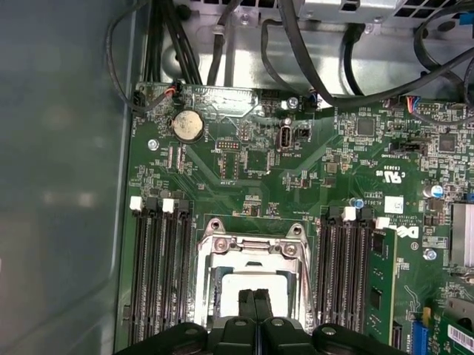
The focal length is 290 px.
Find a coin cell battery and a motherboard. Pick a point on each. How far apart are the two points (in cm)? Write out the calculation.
Coin cell battery: at (187, 126), depth ≈ 19.7 cm
Motherboard: at (296, 170), depth ≈ 20.3 cm
Difference across the image ≈ 8.0 cm
Depth difference = 20.3 - 19.7 = 0.6 cm
Straight-line distance = sqrt(difference across the image^2 + depth difference^2) = sqrt(8.0^2 + 0.6^2) = 8.0 cm
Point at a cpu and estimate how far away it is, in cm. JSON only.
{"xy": [226, 291], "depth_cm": 19.0}
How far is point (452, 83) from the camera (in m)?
0.218
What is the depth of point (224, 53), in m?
0.220
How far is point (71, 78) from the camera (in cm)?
13.3
